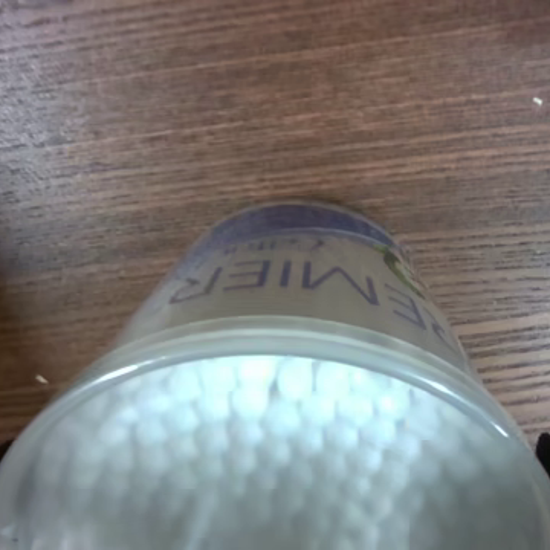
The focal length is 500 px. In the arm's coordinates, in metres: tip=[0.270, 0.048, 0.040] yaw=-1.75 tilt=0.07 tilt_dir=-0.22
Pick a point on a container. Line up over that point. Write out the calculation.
Container: at (283, 420)
Going straight down, the gripper lands at: (307, 327)
Gap right in the image ≈ -0.003 m
Gap up in the image ≈ 0.026 m, after correcting for the viewing angle (in raw pixels, the point is below the landing spot)
Image right, in the arm's axes = (cos(yaw), sin(yaw)) = (cos(-1.75), sin(-1.75)) = (-0.178, -0.984)
Image up, in the arm's axes = (-sin(yaw), cos(yaw)) = (0.984, -0.178)
Move = gap right · image right + gap up · image up = -0.003 · (-0.178, -0.984) + 0.026 · (0.984, -0.178) = (0.026, -0.002) m
Goal = tip + move = (0.270, 0.048) + (0.026, -0.002) = (0.296, 0.046) m
Length of the move = √(0.026² + (-0.002)²) = 0.026 m
Lined up before moving (within 0.02 m)? 0.026 ≥ 0.02, so no
